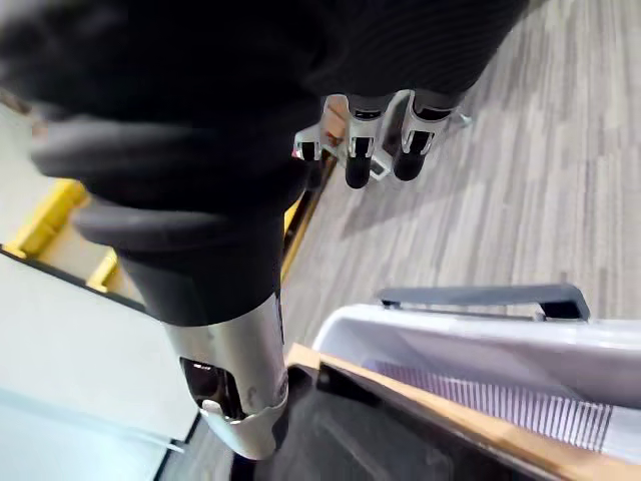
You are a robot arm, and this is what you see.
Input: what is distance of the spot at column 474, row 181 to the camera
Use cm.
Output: 106.0
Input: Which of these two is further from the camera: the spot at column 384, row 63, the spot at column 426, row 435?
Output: spot at column 426, row 435
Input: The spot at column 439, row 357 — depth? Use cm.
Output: 27.0
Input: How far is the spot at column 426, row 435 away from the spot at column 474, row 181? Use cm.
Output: 106.5
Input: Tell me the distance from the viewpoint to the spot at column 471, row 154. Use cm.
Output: 114.5
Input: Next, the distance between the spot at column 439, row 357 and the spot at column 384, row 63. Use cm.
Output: 26.4
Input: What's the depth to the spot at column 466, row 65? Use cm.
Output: 6.8
